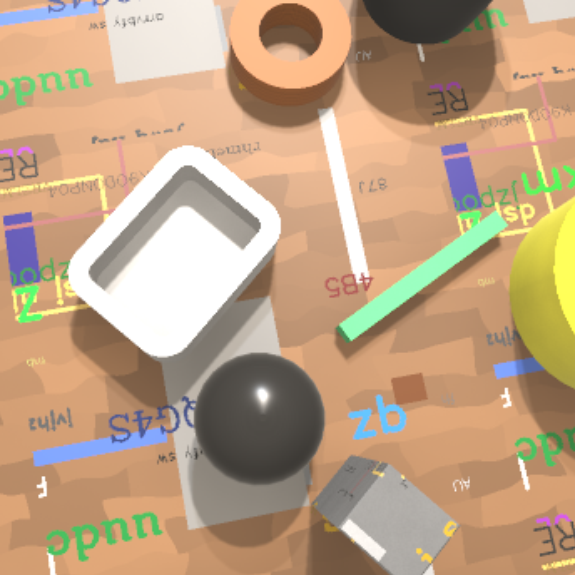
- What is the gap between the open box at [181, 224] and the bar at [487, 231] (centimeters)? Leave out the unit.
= 4.6
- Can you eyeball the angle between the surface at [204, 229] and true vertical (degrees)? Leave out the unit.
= 90
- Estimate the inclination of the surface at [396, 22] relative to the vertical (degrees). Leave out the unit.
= 9
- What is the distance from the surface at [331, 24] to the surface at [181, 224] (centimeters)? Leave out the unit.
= 12.6
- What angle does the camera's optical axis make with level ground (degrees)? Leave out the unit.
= 78
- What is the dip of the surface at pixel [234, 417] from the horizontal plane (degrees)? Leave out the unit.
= 23
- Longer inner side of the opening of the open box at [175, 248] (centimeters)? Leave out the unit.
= 7.0
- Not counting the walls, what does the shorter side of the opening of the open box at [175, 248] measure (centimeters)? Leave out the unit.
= 4.7
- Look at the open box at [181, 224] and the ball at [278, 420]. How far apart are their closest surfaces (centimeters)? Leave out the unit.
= 1.6
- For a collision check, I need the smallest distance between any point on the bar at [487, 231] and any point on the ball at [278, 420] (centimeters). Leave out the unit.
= 3.1
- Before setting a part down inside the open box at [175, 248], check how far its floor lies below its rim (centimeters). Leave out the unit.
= 2.1
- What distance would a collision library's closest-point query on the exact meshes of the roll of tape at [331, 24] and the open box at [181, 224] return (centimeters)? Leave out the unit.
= 4.9
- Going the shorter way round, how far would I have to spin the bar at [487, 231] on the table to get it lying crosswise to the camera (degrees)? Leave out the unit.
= 36
